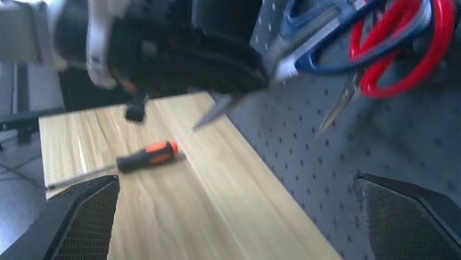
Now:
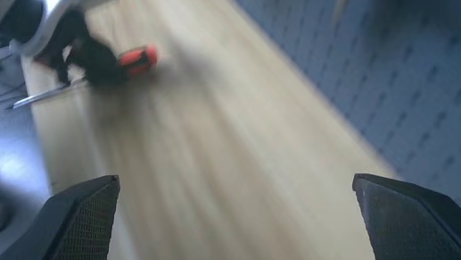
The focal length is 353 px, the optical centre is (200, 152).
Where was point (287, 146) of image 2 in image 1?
[274, 258]
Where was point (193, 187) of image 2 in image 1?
out of view
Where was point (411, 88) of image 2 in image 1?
hidden
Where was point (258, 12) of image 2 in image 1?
[253, 136]
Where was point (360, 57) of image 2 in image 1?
[338, 188]
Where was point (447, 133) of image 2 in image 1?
hidden
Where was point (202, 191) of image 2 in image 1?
out of view
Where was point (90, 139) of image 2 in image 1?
hidden
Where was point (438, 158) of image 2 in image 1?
out of view
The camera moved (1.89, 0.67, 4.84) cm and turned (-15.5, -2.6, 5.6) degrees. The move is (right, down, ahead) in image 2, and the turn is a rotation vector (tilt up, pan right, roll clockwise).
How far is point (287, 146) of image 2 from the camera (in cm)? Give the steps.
Match in image 1: (274, 258)
Lens distortion: small
With the camera's turn undone = (274, 258) rotated by (15.5, 2.6, -5.6) degrees = (293, 152)
Parallax in x = 293 − 287 = 6 px, too small to triangulate
Estimated depth ≈ 34.7 cm
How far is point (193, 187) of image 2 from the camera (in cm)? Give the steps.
Match in image 1: out of view, so can't triangulate
Estimated depth ≈ 32.5 cm
